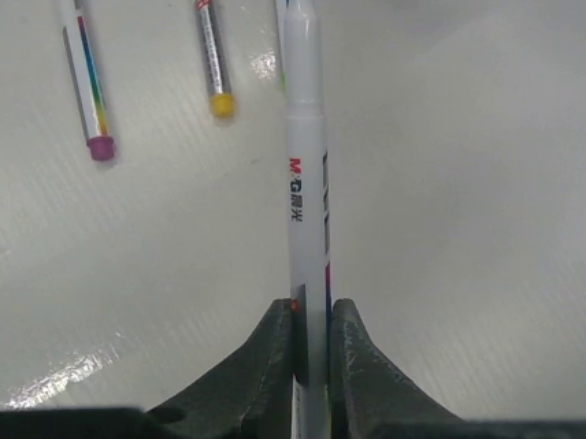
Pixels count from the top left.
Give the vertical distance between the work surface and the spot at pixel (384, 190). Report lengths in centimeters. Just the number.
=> 0.0
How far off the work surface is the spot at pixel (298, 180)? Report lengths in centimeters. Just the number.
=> 11.7
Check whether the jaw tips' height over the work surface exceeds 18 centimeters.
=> nope
